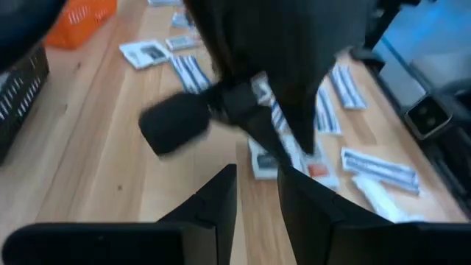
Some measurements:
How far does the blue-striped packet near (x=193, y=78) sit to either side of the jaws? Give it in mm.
68 millimeters to the left.
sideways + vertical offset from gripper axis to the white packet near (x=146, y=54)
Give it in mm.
The sideways and vertical offset from the gripper's axis to the white packet near (x=146, y=54) is 137 millimeters to the left and 48 millimeters up.
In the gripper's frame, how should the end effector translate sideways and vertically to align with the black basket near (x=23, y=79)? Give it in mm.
Shift 208 millimeters to the left and 29 millimeters up.
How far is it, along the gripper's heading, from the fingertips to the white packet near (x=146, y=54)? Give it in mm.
249 millimeters more.
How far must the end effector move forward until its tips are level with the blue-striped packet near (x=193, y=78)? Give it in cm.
I'd say 22.2 centimeters.
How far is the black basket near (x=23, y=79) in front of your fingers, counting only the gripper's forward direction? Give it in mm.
Estimated 126 millimeters.
